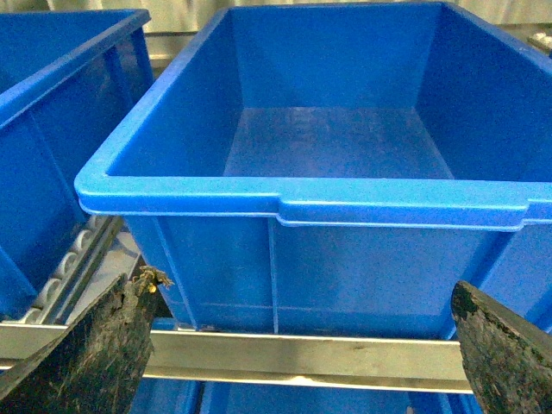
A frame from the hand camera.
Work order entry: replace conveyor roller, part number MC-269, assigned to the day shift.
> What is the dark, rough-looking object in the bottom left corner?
It looks like one of the gripper's fingers.
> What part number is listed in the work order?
The part number listed is MC-269.
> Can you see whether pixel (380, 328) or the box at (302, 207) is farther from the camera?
Looks like pixel (380, 328).
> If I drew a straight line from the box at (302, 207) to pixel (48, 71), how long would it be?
About 33.2 centimetres.
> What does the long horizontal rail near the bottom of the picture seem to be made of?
It seems to be made of metal.
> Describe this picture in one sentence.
An empty, open-topped blue bin sits in the middle of the view next to another blue bin, with metal rails around them and dark gripper fingers at the lower corners.
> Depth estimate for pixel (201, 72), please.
I'd estimate 38.1 centimetres.
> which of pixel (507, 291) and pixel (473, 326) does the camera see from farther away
Pixel (507, 291) is farther.
